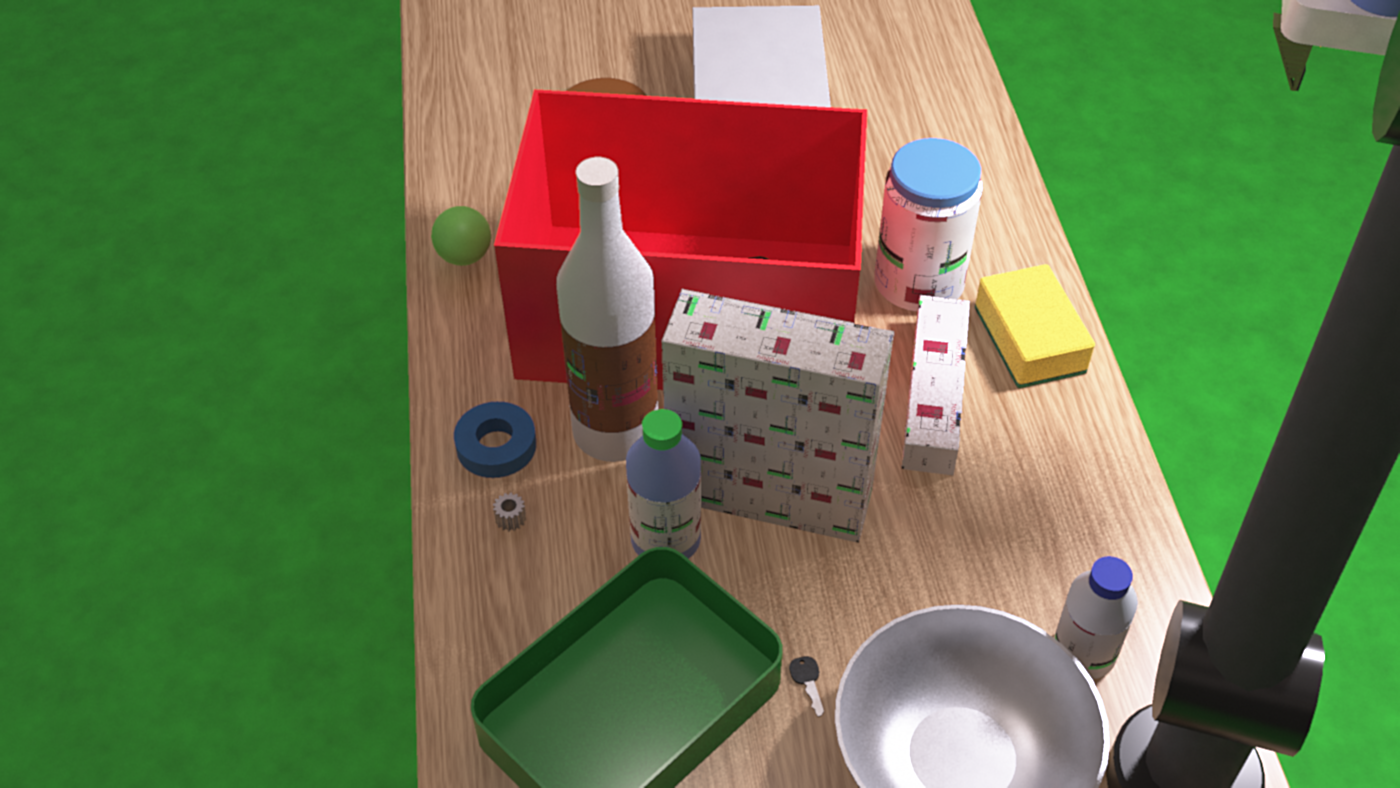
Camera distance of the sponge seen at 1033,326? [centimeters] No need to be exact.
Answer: 140 centimetres
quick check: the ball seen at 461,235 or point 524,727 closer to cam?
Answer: point 524,727
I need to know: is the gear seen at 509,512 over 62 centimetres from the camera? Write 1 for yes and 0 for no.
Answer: 1
